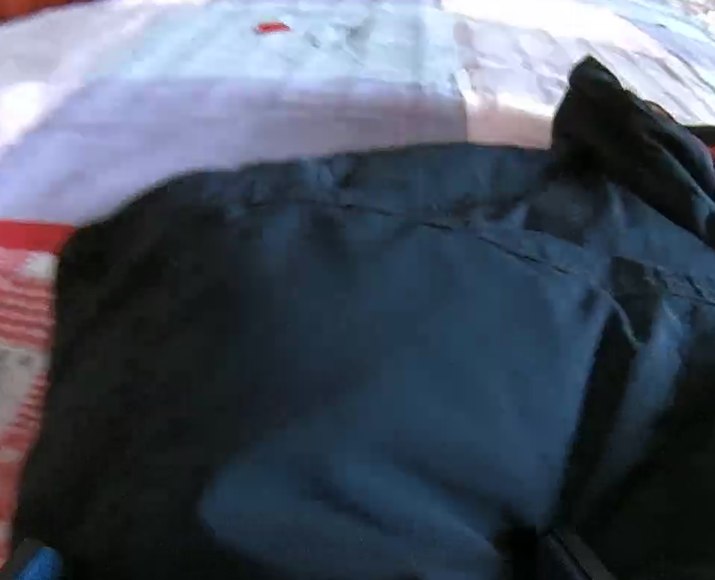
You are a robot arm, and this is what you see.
* **deeper of the point at (573, 437) and the jacket at (336, 391):** the point at (573, 437)
* **range to the point at (440, 567):** 81 mm
* **closer: the point at (446, 331) or the point at (303, 437):** the point at (303, 437)
* **the point at (650, 499) distance to camera:** 103 mm
